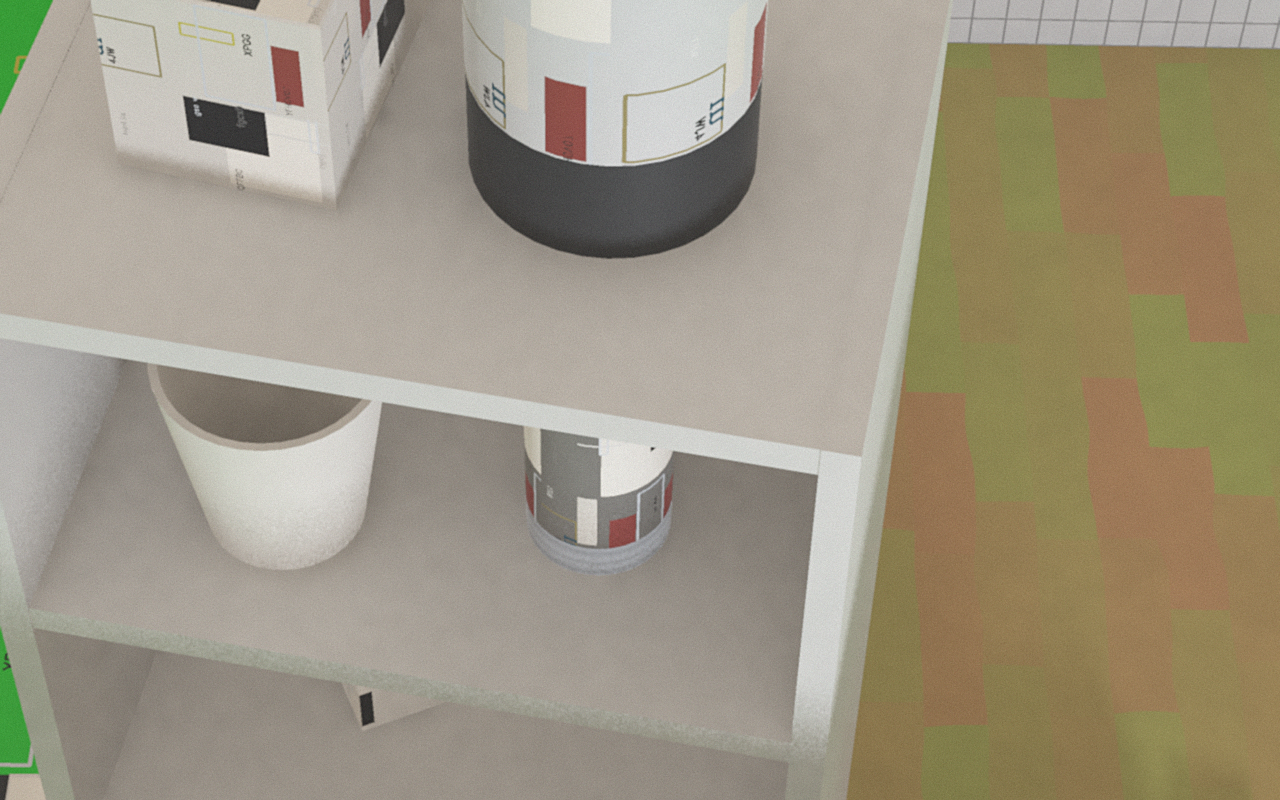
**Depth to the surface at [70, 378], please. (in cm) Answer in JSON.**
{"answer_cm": 100.2}

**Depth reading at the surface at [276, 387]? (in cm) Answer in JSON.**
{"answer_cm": 101.9}

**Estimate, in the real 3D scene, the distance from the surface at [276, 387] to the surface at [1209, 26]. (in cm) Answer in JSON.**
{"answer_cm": 95.9}

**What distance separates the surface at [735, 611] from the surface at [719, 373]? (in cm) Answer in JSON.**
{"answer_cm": 15.5}

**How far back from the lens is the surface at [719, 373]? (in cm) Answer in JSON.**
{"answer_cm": 86.7}

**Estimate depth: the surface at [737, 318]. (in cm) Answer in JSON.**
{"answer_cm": 88.0}

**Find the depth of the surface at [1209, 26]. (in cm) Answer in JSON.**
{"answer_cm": 182.8}

